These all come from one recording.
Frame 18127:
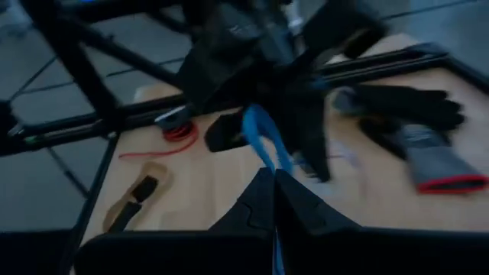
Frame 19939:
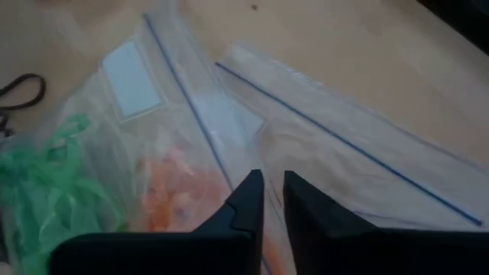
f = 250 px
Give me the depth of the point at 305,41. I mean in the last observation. 0.176 metres
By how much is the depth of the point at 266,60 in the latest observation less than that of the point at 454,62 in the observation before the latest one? 0.344 metres
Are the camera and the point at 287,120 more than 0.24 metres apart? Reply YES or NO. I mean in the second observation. NO
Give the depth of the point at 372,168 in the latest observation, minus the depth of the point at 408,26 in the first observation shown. -2.152 metres
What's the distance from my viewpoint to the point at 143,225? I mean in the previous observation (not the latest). 0.366 metres
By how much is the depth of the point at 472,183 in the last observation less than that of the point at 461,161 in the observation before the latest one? 0.199 metres
